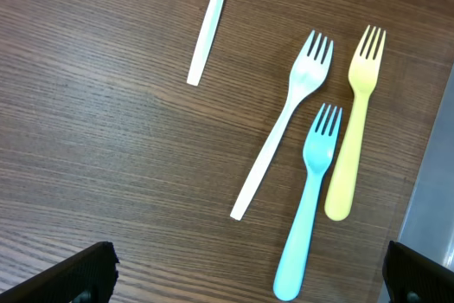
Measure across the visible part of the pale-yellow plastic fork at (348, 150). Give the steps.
Actual span ≈ 16.6 cm
Edge pixels: (335, 220), (372, 28)
Span in the image = √((372 − 335)² + (220 − 28)²) = 196 px
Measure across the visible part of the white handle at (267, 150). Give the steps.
Actual span ≈ 10.1 cm
Edge pixels: (234, 218), (291, 105)
Span in the image = √((291 − 234)² + (218 − 105)²) = 127 px
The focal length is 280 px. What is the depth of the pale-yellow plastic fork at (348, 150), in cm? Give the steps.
Depth = focal length × actual span ÷ span in the image = 280 × 16.6 ÷ 196 = 23.7 cm
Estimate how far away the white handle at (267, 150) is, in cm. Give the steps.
Depth = focal length × actual span ÷ span in the image = 280 × 10.1 ÷ 127 = 22.3 cm
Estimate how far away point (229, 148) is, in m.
0.22
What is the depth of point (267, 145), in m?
0.23
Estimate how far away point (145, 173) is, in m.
0.22
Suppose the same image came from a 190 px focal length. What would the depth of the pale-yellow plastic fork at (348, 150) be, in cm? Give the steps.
Depth = focal length × actual span ÷ span in the image = 190 × 16.6 ÷ 196 = 16.1 cm
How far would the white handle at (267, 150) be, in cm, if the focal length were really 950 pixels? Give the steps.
Depth = focal length × actual span ÷ span in the image = 950 × 10.1 ÷ 127 = 75.6 cm
